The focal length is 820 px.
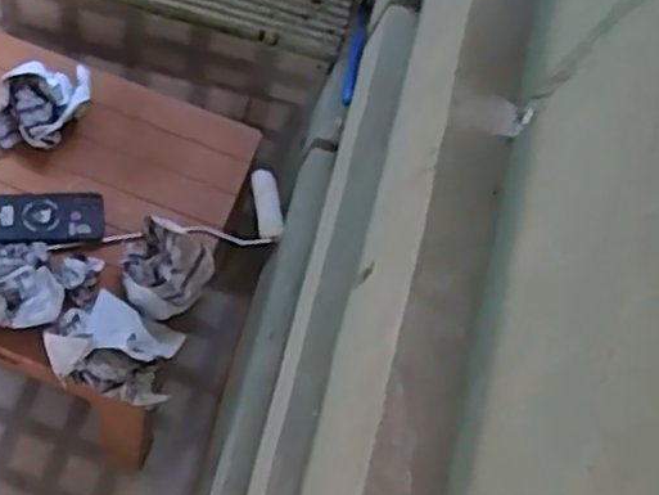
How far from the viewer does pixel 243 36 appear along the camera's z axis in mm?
1255

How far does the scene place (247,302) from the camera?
163.3 centimetres

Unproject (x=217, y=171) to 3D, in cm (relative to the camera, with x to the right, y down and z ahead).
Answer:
(-17.3, -11.0, 123.3)

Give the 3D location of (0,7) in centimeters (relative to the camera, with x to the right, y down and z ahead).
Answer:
(-52.4, -38.4, 127.5)

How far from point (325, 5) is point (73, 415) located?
0.839 metres

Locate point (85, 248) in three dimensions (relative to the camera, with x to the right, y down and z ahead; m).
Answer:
(-0.346, -0.001, 1.124)

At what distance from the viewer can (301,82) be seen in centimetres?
132.5

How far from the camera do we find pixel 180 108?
125.1 cm

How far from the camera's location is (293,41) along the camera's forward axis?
1.268m

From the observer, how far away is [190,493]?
1.463 meters

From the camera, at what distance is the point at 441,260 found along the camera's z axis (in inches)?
20.28

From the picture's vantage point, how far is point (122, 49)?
4.354ft

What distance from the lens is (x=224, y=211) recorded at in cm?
122.5

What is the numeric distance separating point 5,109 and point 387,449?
2.967ft
